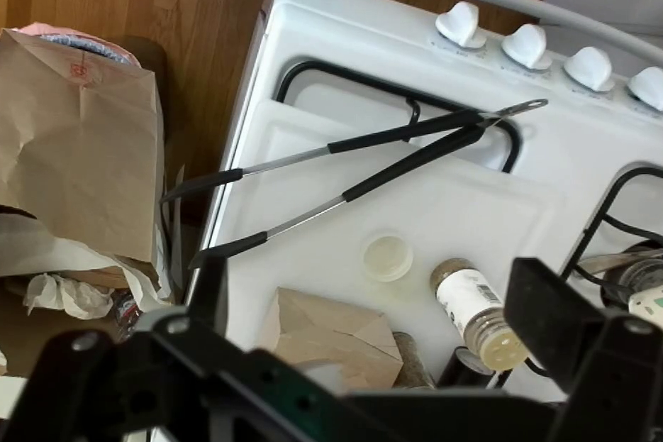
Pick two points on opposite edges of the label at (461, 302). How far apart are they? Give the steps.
Real size ≈ 4.1 cm
Edge pixels: (447, 313), (488, 283)
Apparent size = √((488 - 447)² + (313 - 283)²) = 51 px
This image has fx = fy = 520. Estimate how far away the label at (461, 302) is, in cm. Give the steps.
Distance from the camera = focal length × real size / apparent size = 520 × 4.1 / 51 = 41.8 cm
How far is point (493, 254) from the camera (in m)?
0.475
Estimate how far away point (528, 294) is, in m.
0.146
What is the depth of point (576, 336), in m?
0.125
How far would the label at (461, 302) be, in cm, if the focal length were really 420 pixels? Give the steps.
Distance from the camera = focal length × real size / apparent size = 420 × 4.1 / 51 = 33.8 cm
